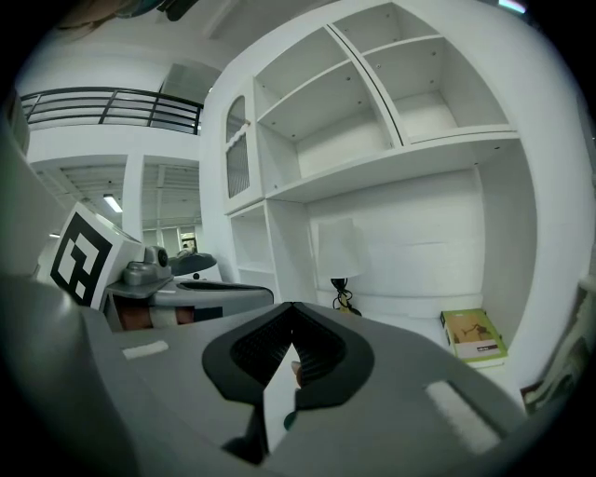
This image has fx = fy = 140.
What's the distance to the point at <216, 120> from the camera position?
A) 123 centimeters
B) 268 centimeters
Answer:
A)
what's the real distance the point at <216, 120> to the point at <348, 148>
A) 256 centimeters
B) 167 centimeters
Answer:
B)
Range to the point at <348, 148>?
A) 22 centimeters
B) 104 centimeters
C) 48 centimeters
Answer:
C)
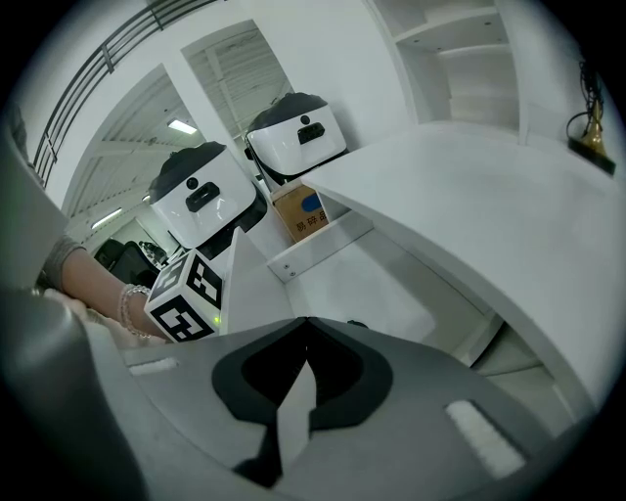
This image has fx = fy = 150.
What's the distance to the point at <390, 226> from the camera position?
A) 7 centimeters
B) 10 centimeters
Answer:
B)
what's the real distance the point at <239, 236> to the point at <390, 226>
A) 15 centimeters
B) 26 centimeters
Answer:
B)
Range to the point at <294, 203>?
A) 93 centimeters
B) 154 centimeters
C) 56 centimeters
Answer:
C)
